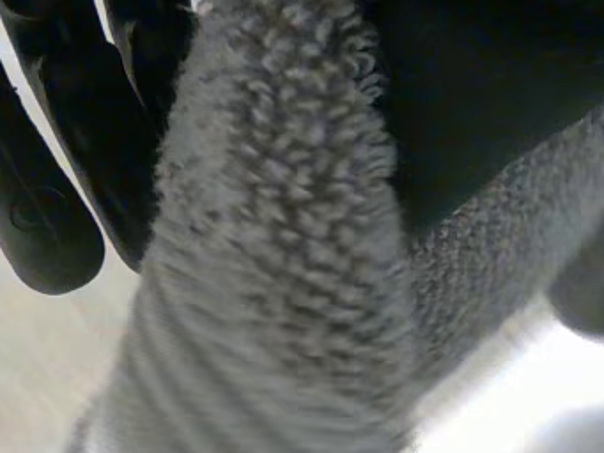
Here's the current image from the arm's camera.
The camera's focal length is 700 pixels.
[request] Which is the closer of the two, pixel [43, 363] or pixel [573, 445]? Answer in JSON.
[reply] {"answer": "pixel [573, 445]"}
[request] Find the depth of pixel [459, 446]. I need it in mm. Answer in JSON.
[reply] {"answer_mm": 555}
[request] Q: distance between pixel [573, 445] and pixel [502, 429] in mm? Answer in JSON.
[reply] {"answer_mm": 71}
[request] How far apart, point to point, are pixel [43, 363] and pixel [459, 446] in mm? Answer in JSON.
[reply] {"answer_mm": 352}
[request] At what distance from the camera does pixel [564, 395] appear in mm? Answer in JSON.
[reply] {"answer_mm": 525}
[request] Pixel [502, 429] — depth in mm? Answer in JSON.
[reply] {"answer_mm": 537}
